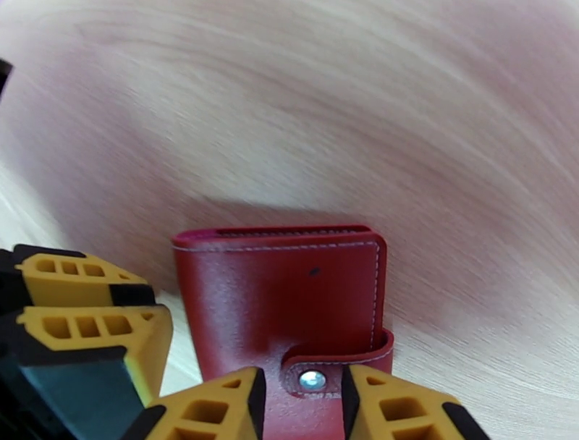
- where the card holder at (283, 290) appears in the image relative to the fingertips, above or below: above
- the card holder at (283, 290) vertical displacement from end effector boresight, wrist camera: 0.9 inches up
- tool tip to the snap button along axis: 0.2 inches
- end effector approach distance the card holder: 0.8 inches
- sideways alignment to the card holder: 0.3 inches left
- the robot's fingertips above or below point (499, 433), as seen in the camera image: above
